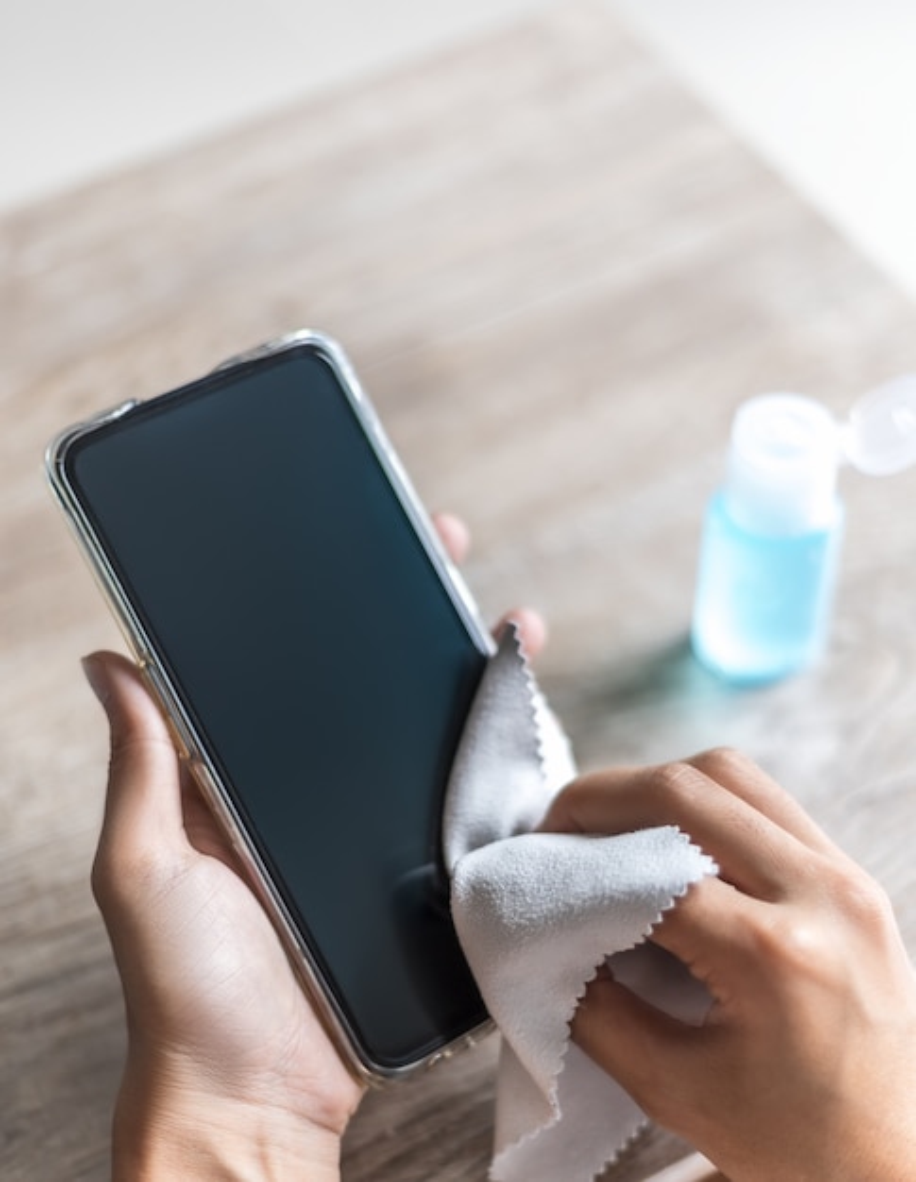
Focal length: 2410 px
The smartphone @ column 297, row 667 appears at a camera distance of 0.503 m.
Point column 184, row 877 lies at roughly 0.483 m from the camera.
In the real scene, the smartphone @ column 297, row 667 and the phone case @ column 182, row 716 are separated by 0.027 m, point to point.
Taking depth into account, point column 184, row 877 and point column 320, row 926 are 0.030 m apart.
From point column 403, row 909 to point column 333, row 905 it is 0.014 m.
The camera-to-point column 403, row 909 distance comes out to 0.493 m.
